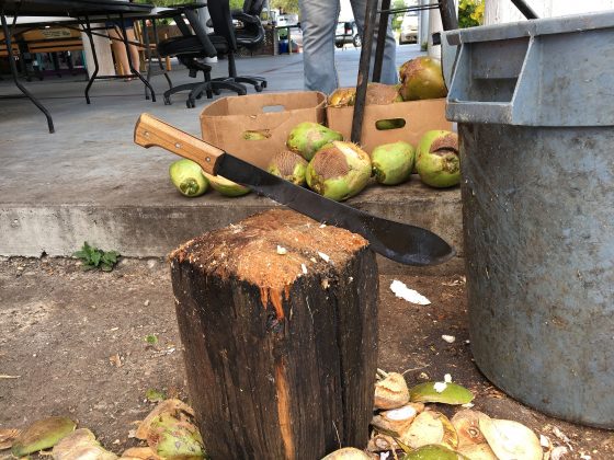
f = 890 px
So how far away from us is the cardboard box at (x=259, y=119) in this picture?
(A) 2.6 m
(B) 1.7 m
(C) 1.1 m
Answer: (A) 2.6 m
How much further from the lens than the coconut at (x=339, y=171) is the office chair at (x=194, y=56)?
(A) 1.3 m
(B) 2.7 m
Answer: (B) 2.7 m
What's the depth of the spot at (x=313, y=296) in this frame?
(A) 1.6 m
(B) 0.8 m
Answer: (A) 1.6 m
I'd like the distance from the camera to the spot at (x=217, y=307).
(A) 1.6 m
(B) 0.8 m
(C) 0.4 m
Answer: (A) 1.6 m
